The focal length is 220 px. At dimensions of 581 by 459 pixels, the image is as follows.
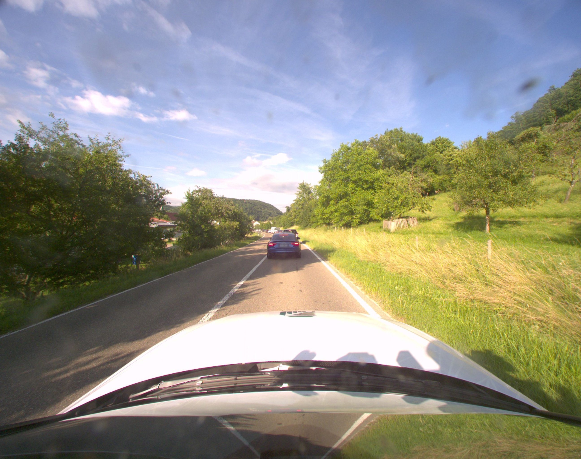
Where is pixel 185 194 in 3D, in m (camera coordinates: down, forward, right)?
(-2.69, 17.49, -8.75)

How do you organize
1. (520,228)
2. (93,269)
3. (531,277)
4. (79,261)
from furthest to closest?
(520,228) > (93,269) > (79,261) > (531,277)

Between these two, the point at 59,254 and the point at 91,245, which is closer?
the point at 59,254

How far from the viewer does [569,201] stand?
13741 mm

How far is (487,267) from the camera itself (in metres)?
5.08

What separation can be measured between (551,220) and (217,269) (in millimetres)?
17686

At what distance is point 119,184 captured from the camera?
841cm

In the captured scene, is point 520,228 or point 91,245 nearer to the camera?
point 91,245

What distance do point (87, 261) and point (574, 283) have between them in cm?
1207

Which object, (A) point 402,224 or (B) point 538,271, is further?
(A) point 402,224

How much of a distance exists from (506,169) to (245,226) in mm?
31832

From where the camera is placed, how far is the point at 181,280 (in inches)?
263

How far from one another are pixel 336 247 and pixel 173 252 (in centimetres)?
1089

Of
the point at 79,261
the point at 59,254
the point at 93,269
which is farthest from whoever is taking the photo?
the point at 93,269

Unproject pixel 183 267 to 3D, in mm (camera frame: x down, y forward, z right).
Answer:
(1630, 9161, -4687)

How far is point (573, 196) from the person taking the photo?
15195 millimetres

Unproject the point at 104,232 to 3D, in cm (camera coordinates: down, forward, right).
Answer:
(13, 742, -650)

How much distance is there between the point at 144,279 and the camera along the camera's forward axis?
6.80 m

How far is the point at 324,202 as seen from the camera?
99.2 feet

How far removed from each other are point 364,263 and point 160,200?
9787mm

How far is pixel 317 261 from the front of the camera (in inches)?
404

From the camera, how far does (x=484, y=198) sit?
1097 cm

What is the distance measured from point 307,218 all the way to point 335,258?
4308 cm
